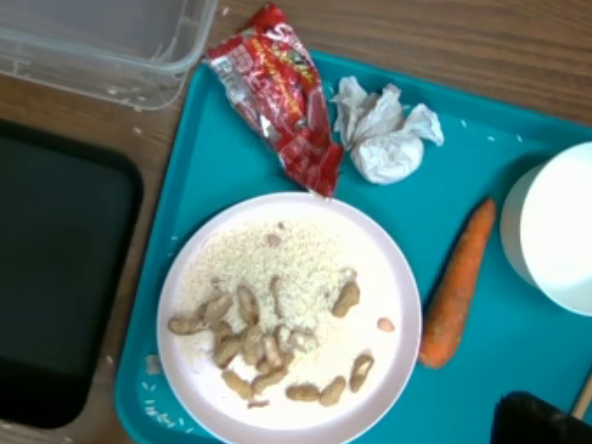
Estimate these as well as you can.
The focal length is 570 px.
If detections are sorted by top-left-origin y in descending order, which comes first, the carrot or the red wrapper?
A) the carrot
B) the red wrapper
A) the carrot
The carrot is not as close as the red wrapper to which side edge of the photo, left or right?
A) left
B) right
A) left
Turn the picture a quarter turn counterclockwise: would the carrot be below or above the red wrapper?
A) above
B) below
A) above
